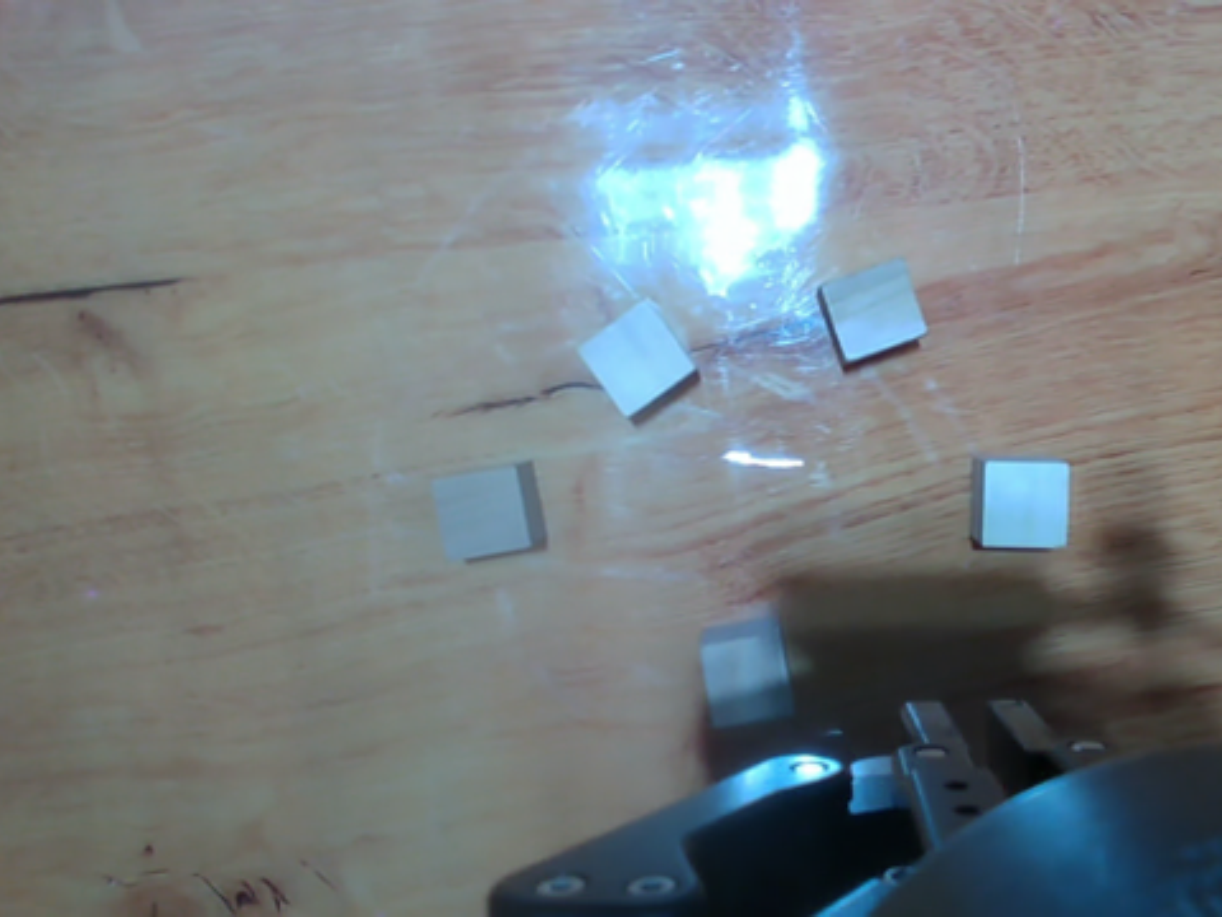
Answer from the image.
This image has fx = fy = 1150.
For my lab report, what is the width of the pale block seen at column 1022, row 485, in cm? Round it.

approx. 3 cm

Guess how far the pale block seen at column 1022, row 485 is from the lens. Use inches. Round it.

approx. 16 in

